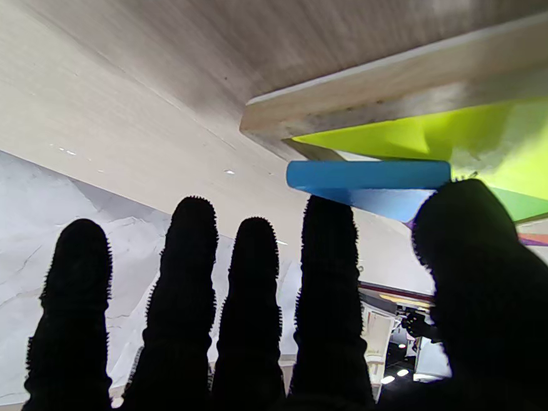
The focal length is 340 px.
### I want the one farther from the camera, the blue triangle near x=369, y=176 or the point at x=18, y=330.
It would be the point at x=18, y=330.

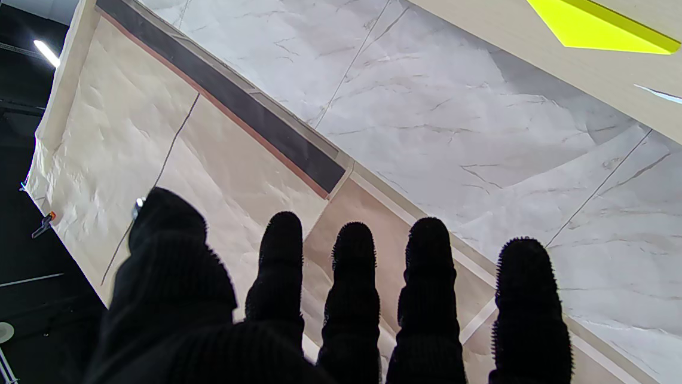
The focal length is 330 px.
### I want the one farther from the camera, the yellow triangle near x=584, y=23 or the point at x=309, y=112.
It would be the point at x=309, y=112.

